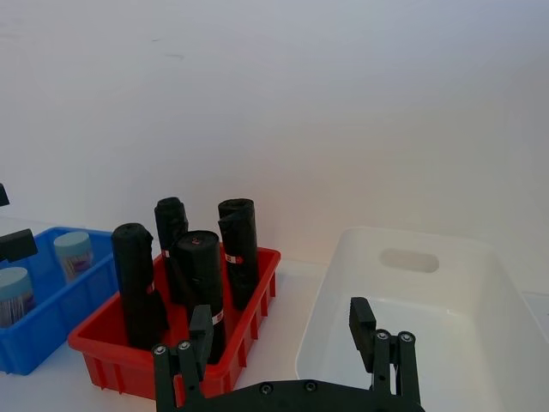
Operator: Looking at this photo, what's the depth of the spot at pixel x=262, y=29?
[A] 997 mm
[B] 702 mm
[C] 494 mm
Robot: C
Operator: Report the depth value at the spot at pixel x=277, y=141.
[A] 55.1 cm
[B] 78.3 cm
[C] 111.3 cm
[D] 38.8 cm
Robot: A
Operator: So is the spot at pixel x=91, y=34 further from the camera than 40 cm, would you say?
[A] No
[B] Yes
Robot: B
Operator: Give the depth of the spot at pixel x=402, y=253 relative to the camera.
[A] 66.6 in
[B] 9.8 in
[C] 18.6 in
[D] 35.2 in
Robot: C
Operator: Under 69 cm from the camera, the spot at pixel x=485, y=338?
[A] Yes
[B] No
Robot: A
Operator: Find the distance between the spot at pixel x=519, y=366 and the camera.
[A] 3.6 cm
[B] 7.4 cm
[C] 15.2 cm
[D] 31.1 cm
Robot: D
